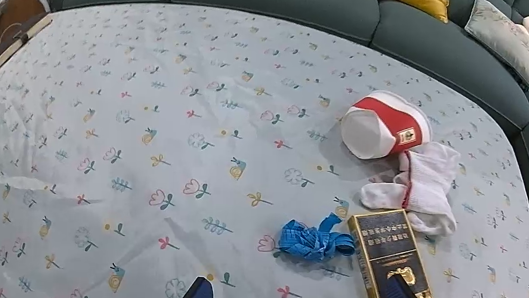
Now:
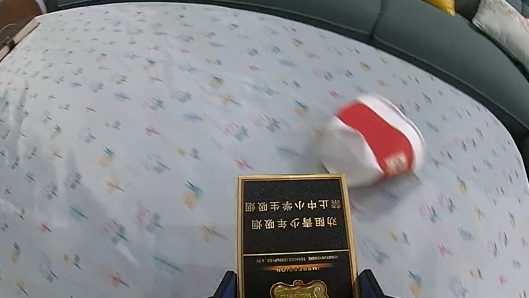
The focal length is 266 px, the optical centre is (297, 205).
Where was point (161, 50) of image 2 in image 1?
[190, 47]
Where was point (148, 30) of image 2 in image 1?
[172, 28]
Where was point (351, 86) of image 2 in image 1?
[363, 84]
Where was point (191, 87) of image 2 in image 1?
[226, 80]
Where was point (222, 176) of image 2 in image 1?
[262, 154]
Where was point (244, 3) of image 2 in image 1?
[251, 10]
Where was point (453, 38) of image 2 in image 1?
[447, 44]
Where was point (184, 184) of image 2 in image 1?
[229, 159]
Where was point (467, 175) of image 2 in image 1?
[465, 160]
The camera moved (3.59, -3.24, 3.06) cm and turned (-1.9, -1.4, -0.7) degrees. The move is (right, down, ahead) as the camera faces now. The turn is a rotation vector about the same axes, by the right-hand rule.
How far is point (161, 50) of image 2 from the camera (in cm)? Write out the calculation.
Match in image 1: (190, 47)
Lens distortion: too large to triangulate
Estimated depth: about 26.4 cm
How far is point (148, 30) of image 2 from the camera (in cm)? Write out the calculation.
Match in image 1: (172, 28)
Lens distortion: too large to triangulate
Estimated depth: about 28.2 cm
